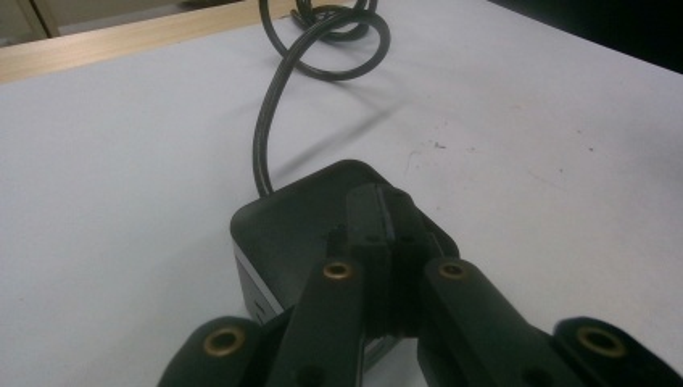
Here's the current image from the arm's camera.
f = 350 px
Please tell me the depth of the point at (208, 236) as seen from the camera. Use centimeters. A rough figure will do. roughly 17 centimeters
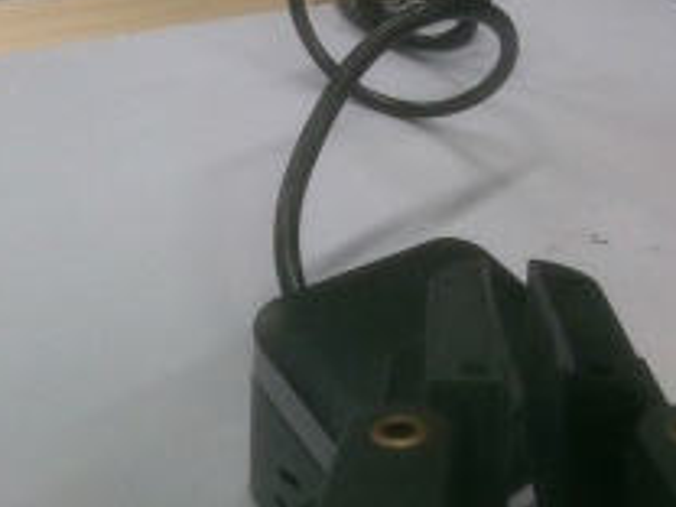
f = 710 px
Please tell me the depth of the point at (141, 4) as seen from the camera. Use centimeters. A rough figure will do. roughly 42 centimeters
